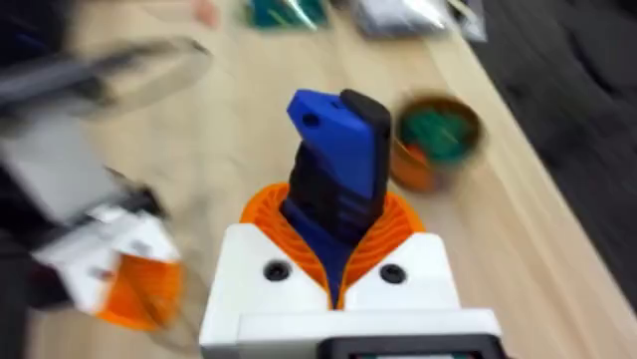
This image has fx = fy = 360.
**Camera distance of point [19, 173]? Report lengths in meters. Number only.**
0.280

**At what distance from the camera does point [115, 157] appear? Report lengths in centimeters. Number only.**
56.9

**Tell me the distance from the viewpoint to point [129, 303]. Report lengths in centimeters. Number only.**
31.0

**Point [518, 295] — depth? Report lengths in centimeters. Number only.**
50.5

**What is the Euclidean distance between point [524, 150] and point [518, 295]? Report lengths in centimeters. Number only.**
25.9

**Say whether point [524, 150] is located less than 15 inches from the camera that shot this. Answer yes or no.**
no

